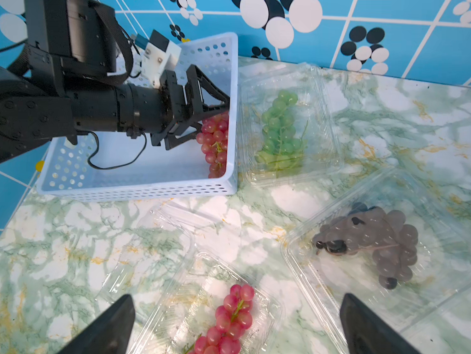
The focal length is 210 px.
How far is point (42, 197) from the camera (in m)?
0.453
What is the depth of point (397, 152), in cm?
31.4
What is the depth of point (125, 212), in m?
0.388
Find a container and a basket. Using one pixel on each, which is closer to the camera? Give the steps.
Container: pixel (433, 262), depth ≈ 26.0 cm
Basket: pixel (166, 172), depth ≈ 39.4 cm
Compare the depths: 26.0 < 39.4
Answer: container
